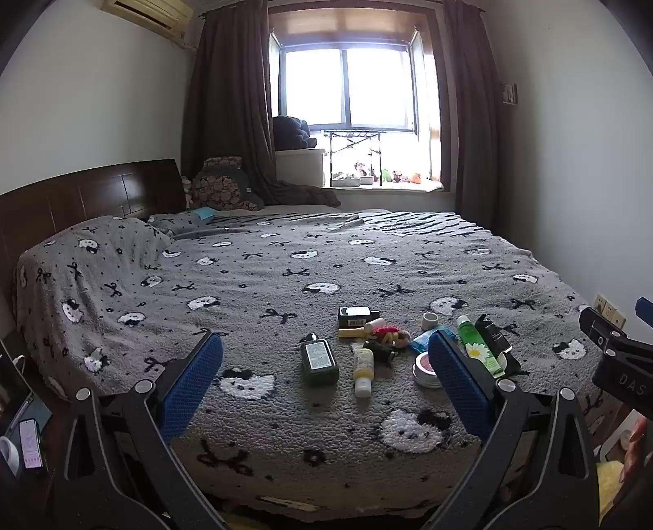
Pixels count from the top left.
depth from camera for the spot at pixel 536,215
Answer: Roughly 1319mm.
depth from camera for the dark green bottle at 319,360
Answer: Roughly 362mm.
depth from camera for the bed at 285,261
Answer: Roughly 838mm.
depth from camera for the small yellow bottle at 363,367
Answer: Roughly 351mm.
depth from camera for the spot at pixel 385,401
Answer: Roughly 311mm.
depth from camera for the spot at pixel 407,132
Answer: Roughly 2280mm.
